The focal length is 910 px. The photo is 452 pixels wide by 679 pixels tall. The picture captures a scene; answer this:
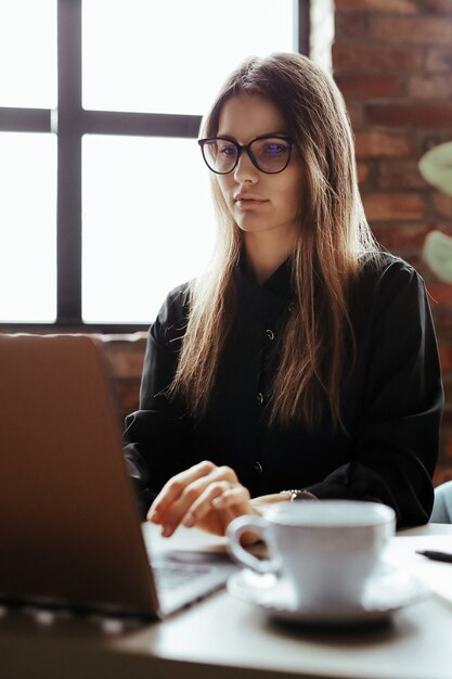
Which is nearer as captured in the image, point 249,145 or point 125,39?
point 249,145

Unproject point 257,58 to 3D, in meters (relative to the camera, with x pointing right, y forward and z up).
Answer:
(0.06, 1.64, 0.51)

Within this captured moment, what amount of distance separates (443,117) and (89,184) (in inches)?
38.6

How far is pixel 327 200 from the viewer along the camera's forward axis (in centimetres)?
165

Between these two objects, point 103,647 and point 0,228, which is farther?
point 0,228

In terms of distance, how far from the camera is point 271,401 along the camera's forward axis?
62.2 inches

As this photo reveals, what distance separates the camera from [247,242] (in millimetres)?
1732

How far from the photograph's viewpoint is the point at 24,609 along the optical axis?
2.40ft

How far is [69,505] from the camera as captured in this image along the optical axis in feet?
2.22

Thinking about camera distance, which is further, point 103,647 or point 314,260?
point 314,260

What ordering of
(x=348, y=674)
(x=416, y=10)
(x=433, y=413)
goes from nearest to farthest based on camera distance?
(x=348, y=674) < (x=433, y=413) < (x=416, y=10)

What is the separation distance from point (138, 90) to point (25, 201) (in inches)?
17.3

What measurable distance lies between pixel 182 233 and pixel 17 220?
1.50 feet

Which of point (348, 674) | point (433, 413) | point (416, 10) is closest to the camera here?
point (348, 674)

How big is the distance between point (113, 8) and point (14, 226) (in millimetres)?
661

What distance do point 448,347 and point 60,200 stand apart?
1122 millimetres

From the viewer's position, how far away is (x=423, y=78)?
2459 mm

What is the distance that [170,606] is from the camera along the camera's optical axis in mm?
707

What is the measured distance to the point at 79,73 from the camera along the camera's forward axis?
2.48m

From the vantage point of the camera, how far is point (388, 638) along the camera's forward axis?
0.64 m

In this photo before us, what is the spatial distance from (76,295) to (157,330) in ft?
2.54

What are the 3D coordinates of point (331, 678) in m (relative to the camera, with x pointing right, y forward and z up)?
(0.07, 0.57, -0.21)

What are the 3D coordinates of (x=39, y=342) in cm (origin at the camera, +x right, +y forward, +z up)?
(-13, 65, 0)
